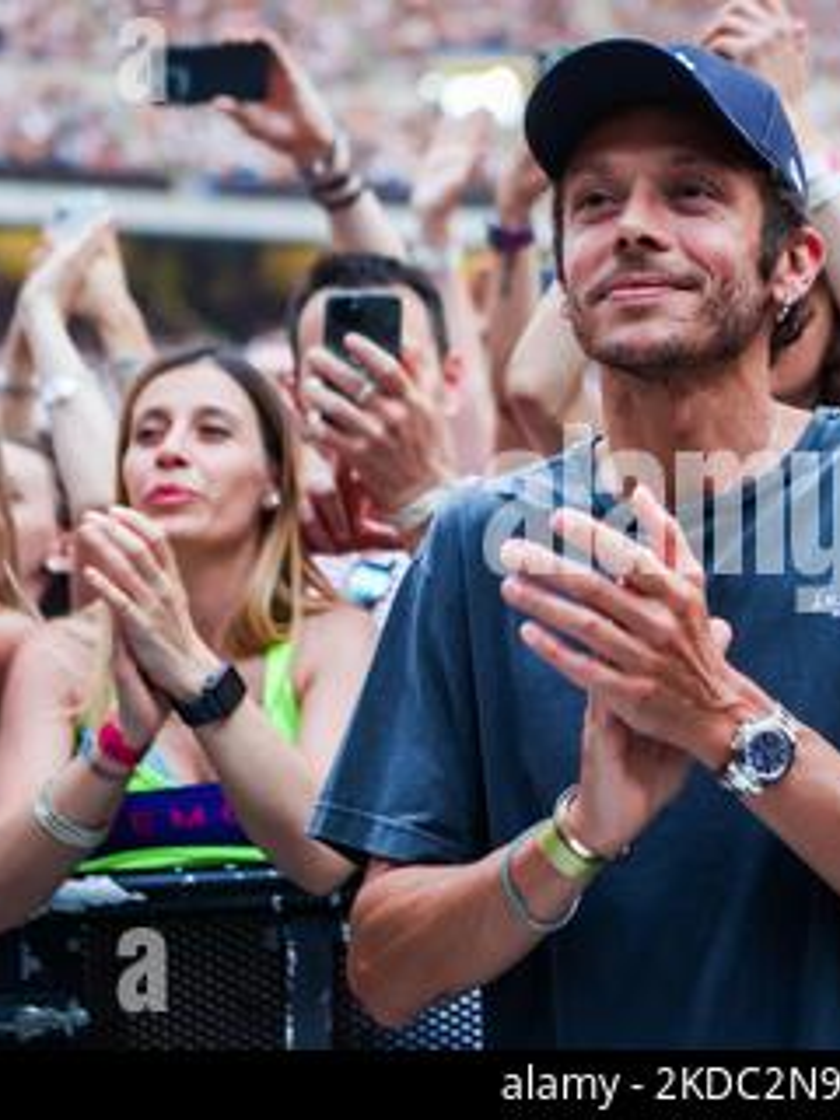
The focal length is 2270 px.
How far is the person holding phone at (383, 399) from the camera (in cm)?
290.6
